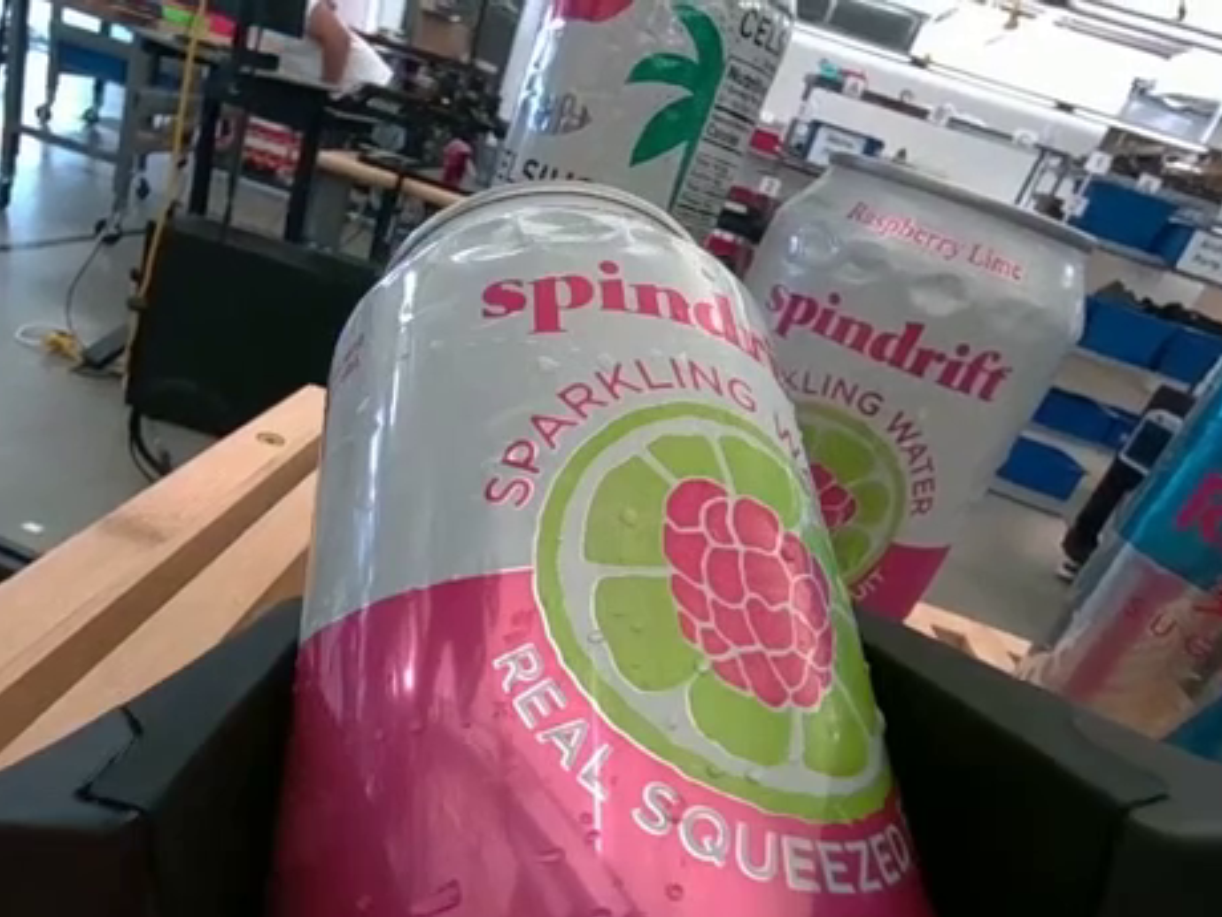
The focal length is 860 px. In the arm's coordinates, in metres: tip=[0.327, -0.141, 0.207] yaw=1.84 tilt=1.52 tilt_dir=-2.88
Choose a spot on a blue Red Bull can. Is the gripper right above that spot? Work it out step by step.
Blue Red Bull can: at (1202, 649)
Spot straight below the gripper: (578, 626)
Gap right in the picture ~ 0.154 m
Gap up in the picture ~ 0.067 m (measured in the arm's xy plane; from this camera angle, the point appears below the landing spot)
Picture right, in the arm's axes = (cos(yaw), sin(yaw)) = (cos(1.84), sin(1.84)) = (-0.266, 0.964)
Picture up, in the arm's axes = (-sin(yaw), cos(yaw)) = (-0.964, -0.266)
Move = gap right * picture right + gap up * picture up = 0.154 * (-0.266, 0.964) + 0.067 * (-0.964, -0.266) = (-0.106, 0.131) m
Goal = tip + move = (0.327, -0.141) + (-0.106, 0.131) = (0.221, -0.010) m
Length of the move = sqrt((-0.106)**2 + 0.131**2) = 0.169 m
Lined up (within 0.02 m)? 0.169 >= 0.02, so no
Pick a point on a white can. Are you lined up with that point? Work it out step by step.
White can: at (652, 70)
Spot straight below the gripper: (578, 626)
Gap right in the picture ~ 0.006 m
Gap up in the picture ~ 0.111 m
Picture right, in the arm's axes = (cos(yaw), sin(yaw)) = (cos(1.84), sin(1.84)) = (-0.266, 0.964)
Picture up, in the arm's axes = (-sin(yaw), cos(yaw)) = (-0.964, -0.266)
Move = gap right * picture right + gap up * picture up = 0.006 * (-0.266, 0.964) + 0.111 * (-0.964, -0.266) = (-0.109, -0.024) m
Goal = tip + move = (0.327, -0.141) + (-0.109, -0.024) = (0.218, -0.165) m
Length of the move = sqrt((-0.109)**2 + (-0.024)**2) = 0.112 m
Lined up (within 0.02 m)? 0.112 >= 0.02, so no
